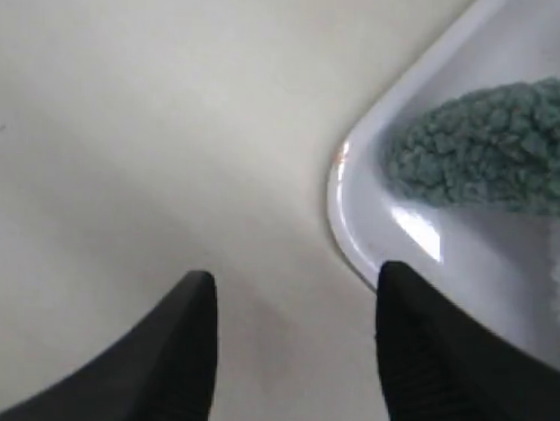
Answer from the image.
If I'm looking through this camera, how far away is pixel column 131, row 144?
7 inches

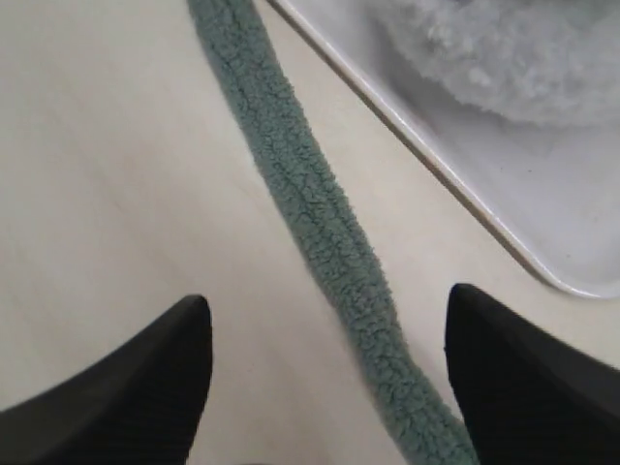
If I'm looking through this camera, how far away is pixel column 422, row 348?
9 inches

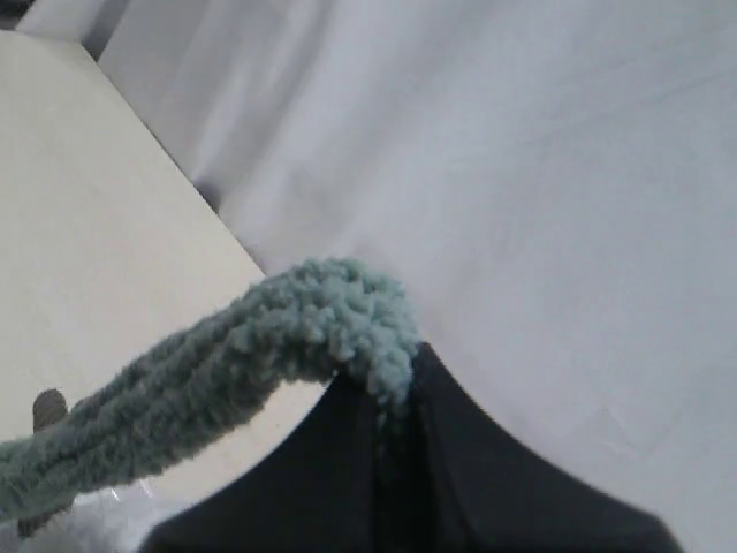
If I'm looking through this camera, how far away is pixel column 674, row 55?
17 inches

